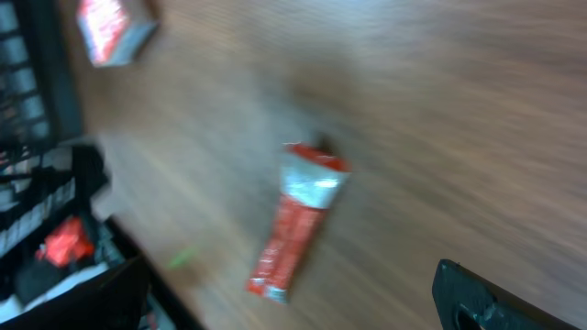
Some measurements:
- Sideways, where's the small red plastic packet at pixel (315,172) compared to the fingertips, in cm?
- My estimate is 1.3 centimetres to the right.
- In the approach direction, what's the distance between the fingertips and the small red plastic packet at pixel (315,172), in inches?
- Something like 3.1 inches.
